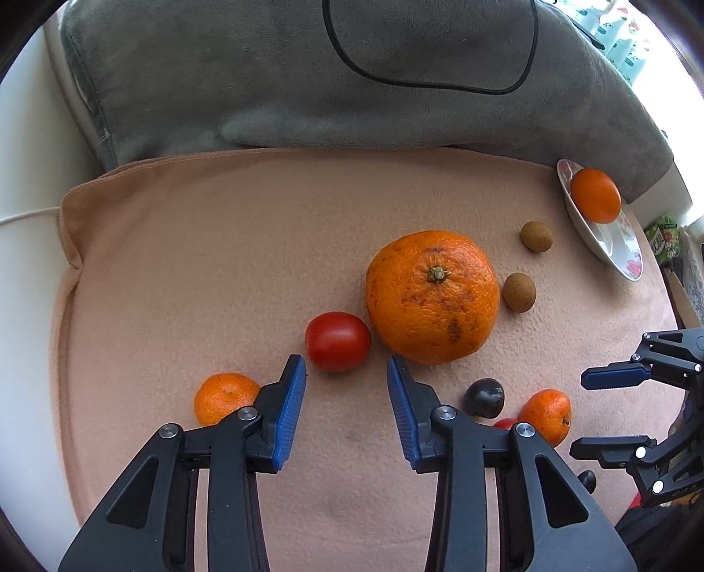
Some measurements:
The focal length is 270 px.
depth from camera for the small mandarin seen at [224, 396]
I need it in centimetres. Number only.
10.4
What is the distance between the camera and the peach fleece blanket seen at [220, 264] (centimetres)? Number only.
15.3
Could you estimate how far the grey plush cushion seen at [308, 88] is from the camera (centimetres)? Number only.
14.8
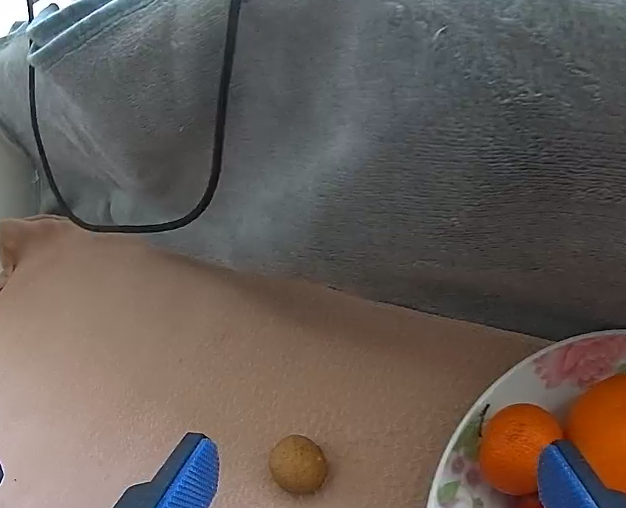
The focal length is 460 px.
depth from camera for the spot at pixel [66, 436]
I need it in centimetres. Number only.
26.4
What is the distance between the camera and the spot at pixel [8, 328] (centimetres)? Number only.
35.3
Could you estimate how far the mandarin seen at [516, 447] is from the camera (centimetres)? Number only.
14.0
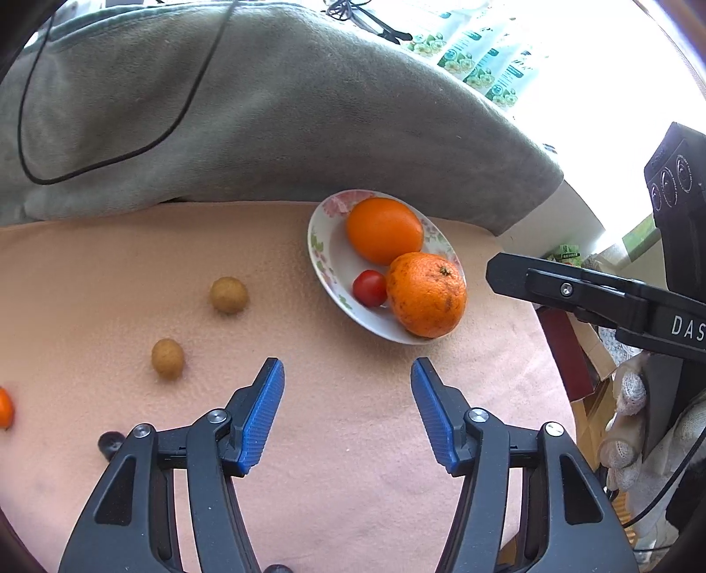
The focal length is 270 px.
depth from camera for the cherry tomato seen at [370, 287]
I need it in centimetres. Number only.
23.0
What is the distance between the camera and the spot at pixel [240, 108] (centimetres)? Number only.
14.6
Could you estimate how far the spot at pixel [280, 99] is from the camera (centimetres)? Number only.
14.6
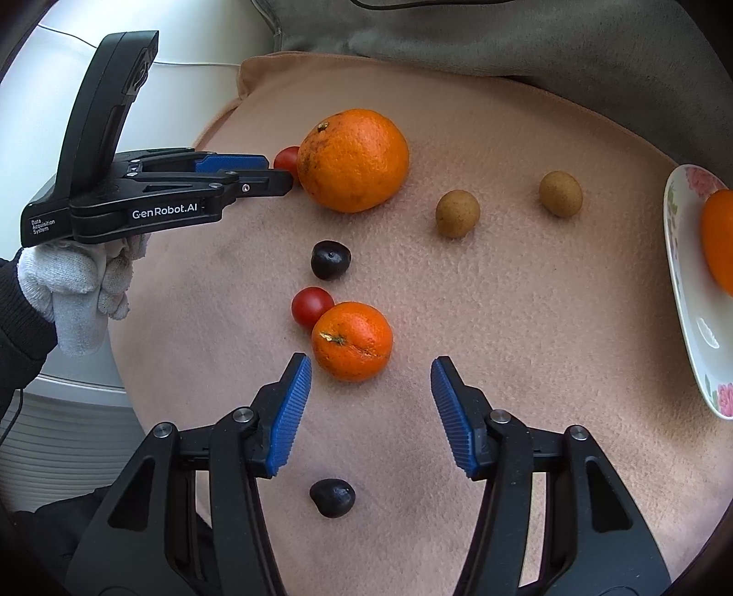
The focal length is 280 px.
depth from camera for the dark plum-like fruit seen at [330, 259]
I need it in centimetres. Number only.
15.8
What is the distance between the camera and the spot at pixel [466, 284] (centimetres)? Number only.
14.6
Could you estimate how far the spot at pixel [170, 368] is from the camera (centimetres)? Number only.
19.6
